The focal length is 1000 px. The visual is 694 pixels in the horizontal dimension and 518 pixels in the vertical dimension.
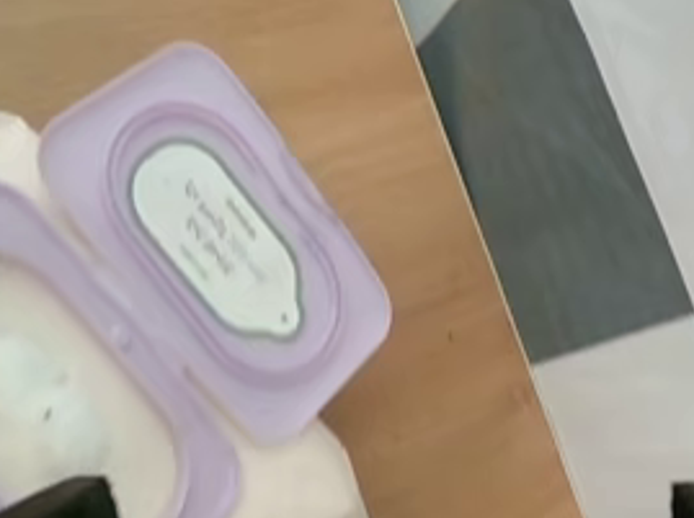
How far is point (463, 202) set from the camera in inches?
15.63

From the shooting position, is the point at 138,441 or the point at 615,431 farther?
the point at 615,431

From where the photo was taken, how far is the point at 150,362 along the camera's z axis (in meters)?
0.26

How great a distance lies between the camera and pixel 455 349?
379 mm

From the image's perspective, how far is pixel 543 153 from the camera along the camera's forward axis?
0.36m

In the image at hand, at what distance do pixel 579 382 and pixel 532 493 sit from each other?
0.05 m

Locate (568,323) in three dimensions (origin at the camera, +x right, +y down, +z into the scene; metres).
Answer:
(0.083, 0.024, 0.367)

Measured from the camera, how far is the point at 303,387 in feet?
0.88

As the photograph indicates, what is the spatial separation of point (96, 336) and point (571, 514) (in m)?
0.21

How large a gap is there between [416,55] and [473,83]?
0.04 meters

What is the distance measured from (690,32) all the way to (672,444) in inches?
5.68

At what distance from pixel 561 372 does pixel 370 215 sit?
9.3 centimetres

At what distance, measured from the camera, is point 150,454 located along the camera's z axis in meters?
0.25

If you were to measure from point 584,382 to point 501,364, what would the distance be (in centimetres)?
3.4

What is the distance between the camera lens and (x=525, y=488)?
376 millimetres

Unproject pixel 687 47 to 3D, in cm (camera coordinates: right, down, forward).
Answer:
(11.1, -6.9, 31.4)

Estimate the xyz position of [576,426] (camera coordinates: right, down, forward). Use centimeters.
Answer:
(8.7, 6.4, 37.3)

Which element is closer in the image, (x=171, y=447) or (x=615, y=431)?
(x=171, y=447)

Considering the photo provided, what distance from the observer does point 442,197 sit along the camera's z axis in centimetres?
39.4

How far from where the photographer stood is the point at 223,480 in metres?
0.26
